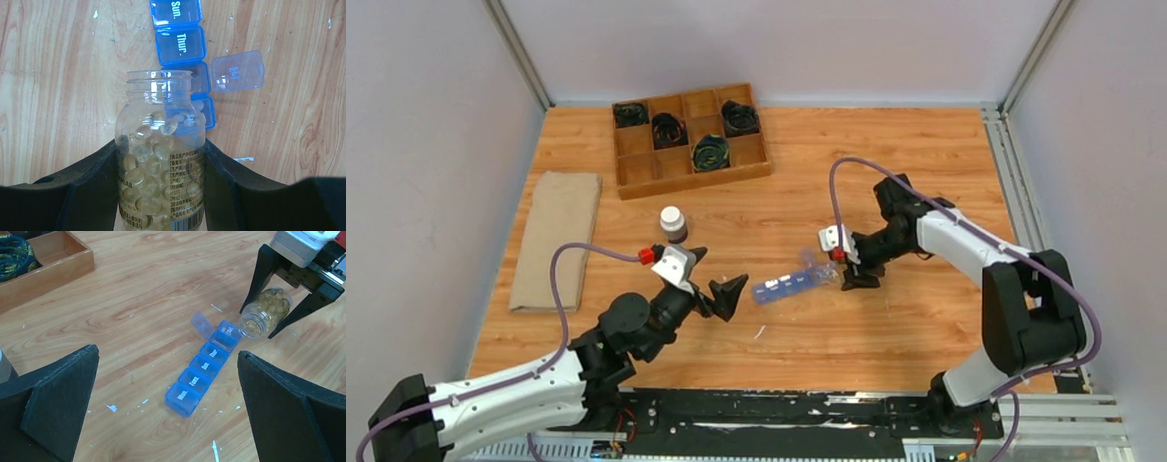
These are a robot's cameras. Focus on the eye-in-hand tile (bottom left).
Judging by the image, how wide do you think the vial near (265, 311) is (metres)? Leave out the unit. 0.046
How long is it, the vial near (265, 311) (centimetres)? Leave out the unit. 9.0
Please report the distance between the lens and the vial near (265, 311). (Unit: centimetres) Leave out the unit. 32.0
